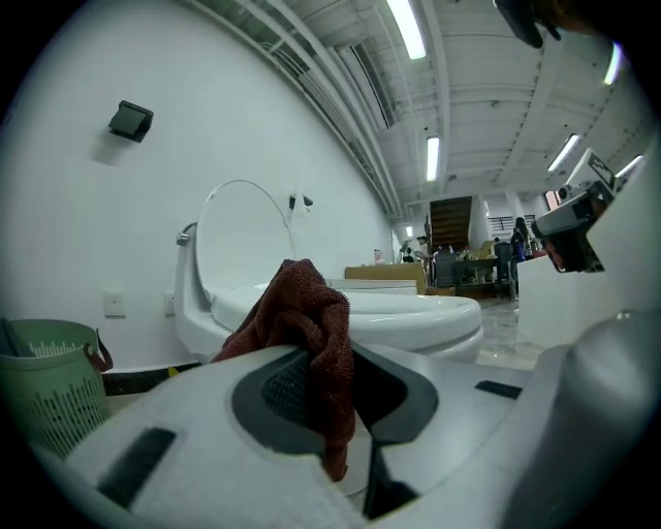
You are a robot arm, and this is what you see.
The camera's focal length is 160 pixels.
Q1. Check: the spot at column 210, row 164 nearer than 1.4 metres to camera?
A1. yep

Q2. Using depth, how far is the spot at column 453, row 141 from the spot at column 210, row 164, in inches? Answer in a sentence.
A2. Between the spot at column 453, row 141 and the spot at column 210, row 164, the distance is 143 inches.

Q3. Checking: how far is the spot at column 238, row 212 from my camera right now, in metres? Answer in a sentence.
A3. Relative to the camera, the spot at column 238, row 212 sits at a depth of 0.45 metres.

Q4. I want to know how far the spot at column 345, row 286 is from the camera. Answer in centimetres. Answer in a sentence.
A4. The depth of the spot at column 345, row 286 is 109 centimetres.

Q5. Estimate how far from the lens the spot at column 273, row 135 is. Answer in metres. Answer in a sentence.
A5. The spot at column 273, row 135 appears at a camera distance of 0.95 metres.

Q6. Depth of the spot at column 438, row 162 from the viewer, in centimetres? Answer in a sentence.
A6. The distance from the camera to the spot at column 438, row 162 is 236 centimetres.

